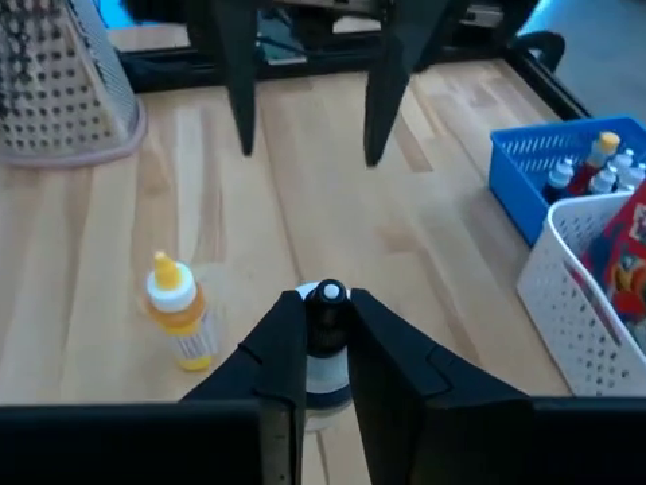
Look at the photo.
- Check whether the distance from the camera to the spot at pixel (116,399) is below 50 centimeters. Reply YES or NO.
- YES
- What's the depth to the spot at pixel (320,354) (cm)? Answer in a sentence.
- Measured from the camera, the spot at pixel (320,354) is 10.7 centimeters away.
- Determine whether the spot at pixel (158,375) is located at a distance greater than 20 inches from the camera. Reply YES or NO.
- NO
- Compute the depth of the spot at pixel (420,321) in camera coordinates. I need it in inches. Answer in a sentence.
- The distance between the lens and the spot at pixel (420,321) is 13.9 inches.
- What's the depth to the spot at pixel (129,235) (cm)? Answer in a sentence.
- The estimated depth of the spot at pixel (129,235) from the camera is 39.1 centimeters.
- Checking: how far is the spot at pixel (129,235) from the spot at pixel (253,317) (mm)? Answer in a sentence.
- The spot at pixel (129,235) and the spot at pixel (253,317) sit about 146 millimeters from each other.
